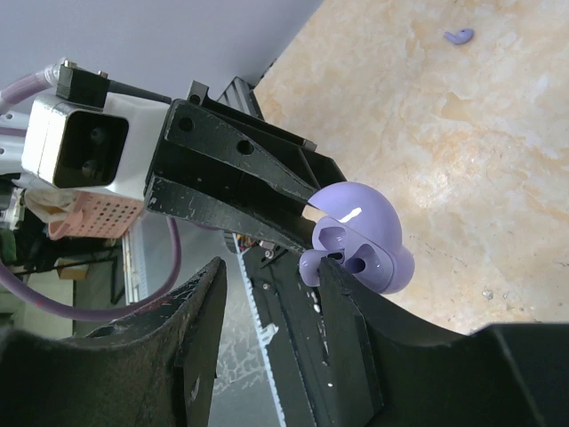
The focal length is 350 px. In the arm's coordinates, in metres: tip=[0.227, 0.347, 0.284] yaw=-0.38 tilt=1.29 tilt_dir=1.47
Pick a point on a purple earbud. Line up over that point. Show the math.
Purple earbud: pixel (465, 35)
Going straight down, the gripper lands at: (470, 297)
Error right in the picture: about 0.042 m
Error up in the picture: about 0.281 m
Picture right, in the arm's axes = (cos(yaw), sin(yaw)) = (cos(-0.38), sin(-0.38)) = (0.929, -0.371)
Picture up, in the arm's axes = (-sin(yaw), cos(yaw)) = (0.371, 0.929)
Move = error right * picture right + error up * picture up = 0.042 * (0.929, -0.371) + 0.281 * (0.371, 0.929) = (0.143, 0.245) m
Goal = tip + move = (0.227, 0.347) + (0.143, 0.245) = (0.370, 0.592) m
Length of the move = sqrt(0.143^2 + 0.245^2) = 0.284 m
Already lined up (within 0.02 m)? 0.284 >= 0.02, so no
